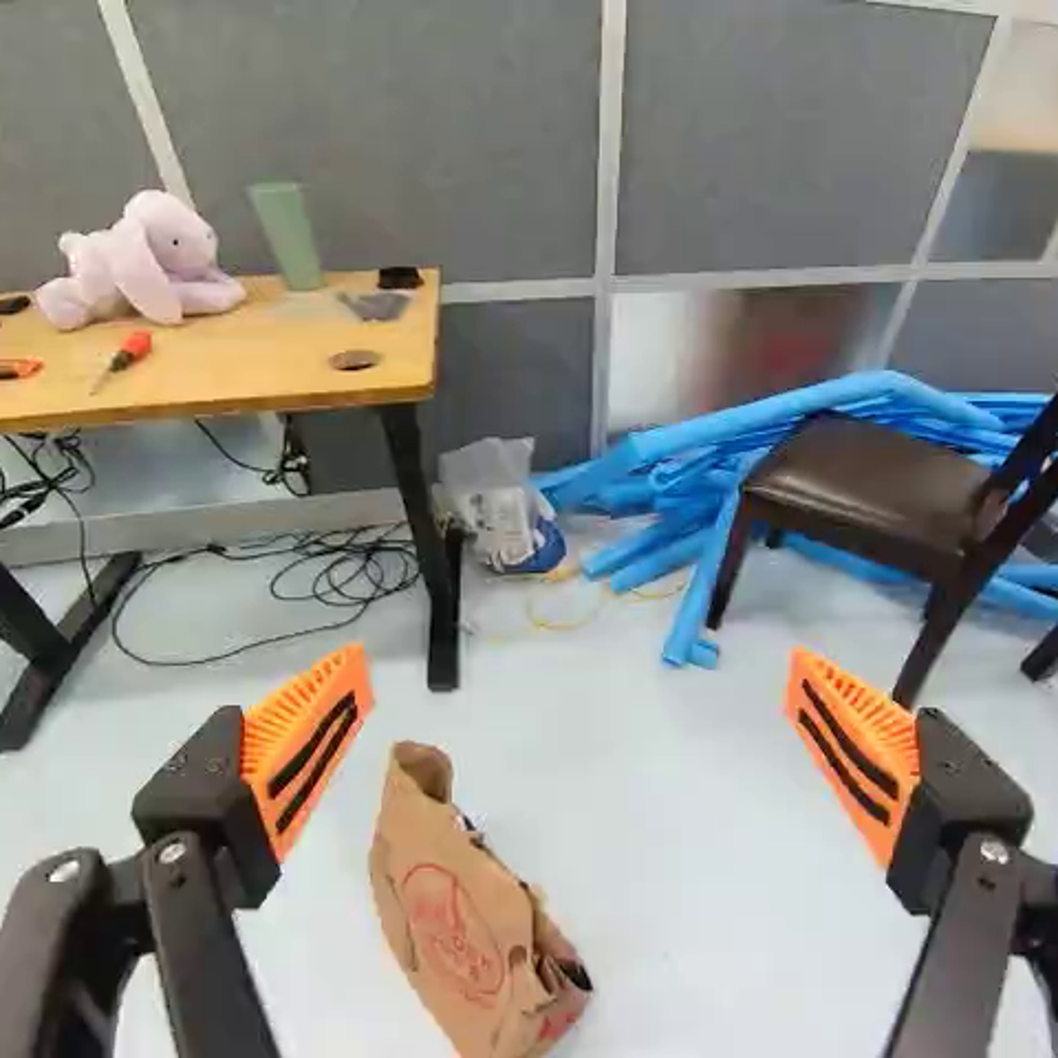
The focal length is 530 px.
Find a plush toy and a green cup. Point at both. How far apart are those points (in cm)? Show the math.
Plush toy: at (142, 267), depth ≈ 79.6 cm
Green cup: at (283, 234), depth ≈ 91.7 cm
Offset in the image plane ≈ 19.5 cm
Depth offset = 91.7 − 79.6 = 12.1 cm
Total distance = √(offset in the image plane² + depth offset²) = √(19.5² + 12.1²) = 22.9 cm
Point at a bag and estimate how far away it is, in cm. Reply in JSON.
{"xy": [470, 913], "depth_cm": 64.0}
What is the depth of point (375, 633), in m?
1.283
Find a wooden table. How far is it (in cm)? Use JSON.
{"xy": [329, 375], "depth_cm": 72.3}
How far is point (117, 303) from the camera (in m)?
0.852
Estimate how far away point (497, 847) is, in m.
0.926
